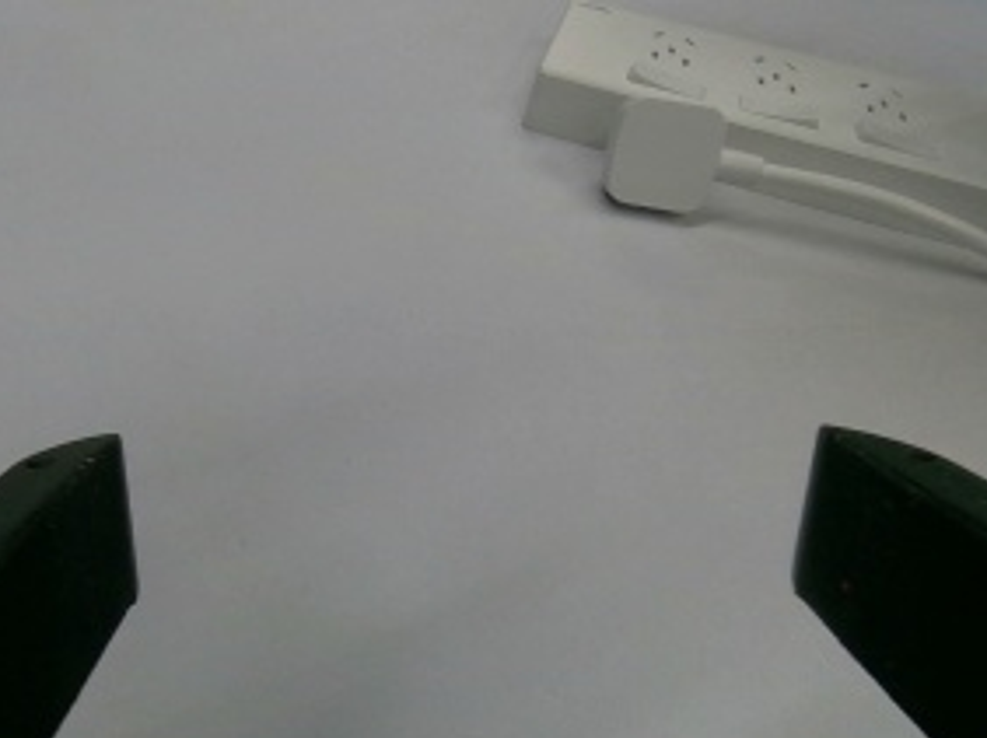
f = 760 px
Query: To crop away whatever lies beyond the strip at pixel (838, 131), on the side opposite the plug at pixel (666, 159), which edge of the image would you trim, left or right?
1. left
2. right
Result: 2. right
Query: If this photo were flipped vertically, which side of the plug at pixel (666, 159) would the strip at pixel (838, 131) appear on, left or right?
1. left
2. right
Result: 2. right
